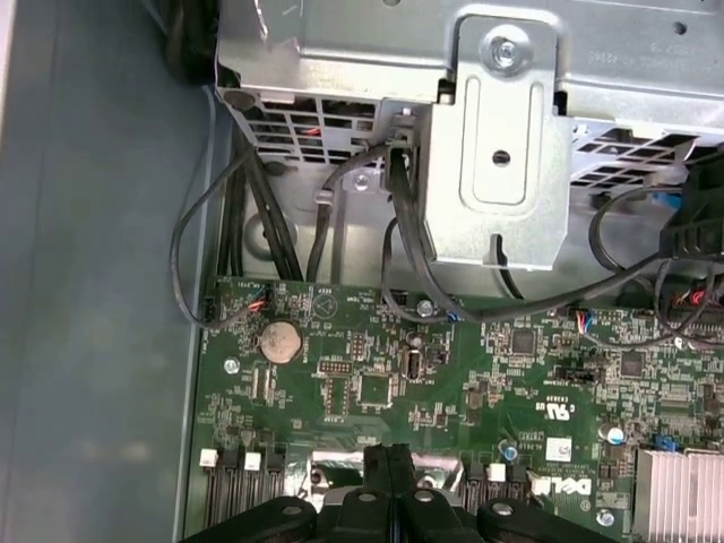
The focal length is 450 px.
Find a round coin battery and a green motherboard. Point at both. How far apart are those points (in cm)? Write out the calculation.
Round coin battery: at (279, 337), depth ≈ 21.9 cm
Green motherboard: at (453, 373), depth ≈ 22.7 cm
Gap in the image plane ≈ 8.8 cm
Depth gap = 22.7 - 21.9 = 0.8 cm
Total distance = sqrt(gap in the image plane^2 + depth gap^2) = sqrt(8.8^2 + 0.8^2) = 8.8 cm
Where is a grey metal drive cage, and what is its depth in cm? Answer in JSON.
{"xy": [499, 147], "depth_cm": 14.8}
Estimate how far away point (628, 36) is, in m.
0.152
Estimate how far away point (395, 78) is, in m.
0.150
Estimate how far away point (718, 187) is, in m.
0.169
